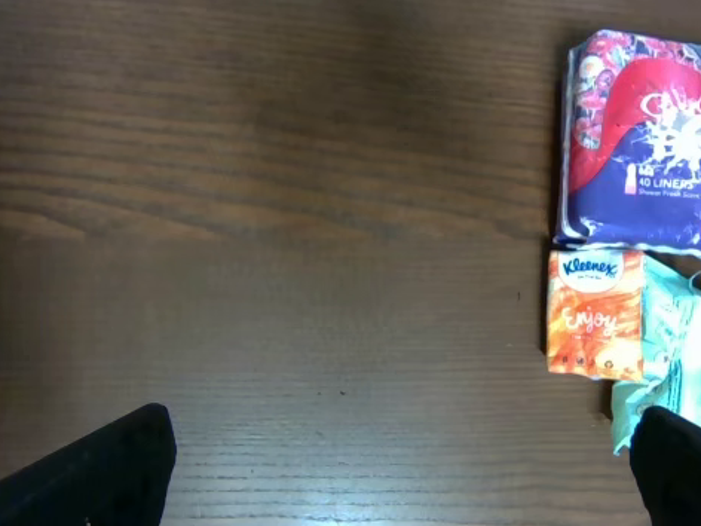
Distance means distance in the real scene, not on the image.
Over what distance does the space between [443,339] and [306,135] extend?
5.90 inches

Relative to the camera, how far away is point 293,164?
297mm

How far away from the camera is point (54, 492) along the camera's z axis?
2.73 inches

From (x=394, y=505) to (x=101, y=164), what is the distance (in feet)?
0.859

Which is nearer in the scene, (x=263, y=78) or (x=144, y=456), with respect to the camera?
(x=144, y=456)

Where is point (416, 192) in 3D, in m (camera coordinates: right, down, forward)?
(0.042, -0.044, 0.299)

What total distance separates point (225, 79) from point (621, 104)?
230 mm

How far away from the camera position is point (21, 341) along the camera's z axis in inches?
11.09

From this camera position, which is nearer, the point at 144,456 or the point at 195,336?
the point at 144,456

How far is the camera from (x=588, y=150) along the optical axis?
0.838ft

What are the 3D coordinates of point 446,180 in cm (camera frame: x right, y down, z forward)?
(6.1, -5.2, 30.1)

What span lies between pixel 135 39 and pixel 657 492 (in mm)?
332

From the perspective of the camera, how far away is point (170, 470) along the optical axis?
100 millimetres

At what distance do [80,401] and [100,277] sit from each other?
6.9cm

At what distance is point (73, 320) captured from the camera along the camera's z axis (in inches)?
11.18

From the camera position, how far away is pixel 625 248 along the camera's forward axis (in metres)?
0.263

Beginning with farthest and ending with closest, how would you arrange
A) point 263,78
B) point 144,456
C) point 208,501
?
point 263,78, point 208,501, point 144,456

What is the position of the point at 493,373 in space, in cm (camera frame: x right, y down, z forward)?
(9.0, 6.9, 29.3)

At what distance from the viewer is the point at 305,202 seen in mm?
295

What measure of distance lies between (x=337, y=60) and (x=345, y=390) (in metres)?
0.203

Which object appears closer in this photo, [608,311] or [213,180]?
[608,311]

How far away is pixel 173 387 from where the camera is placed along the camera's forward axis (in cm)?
28.4

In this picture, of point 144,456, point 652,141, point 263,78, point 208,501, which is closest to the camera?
point 144,456
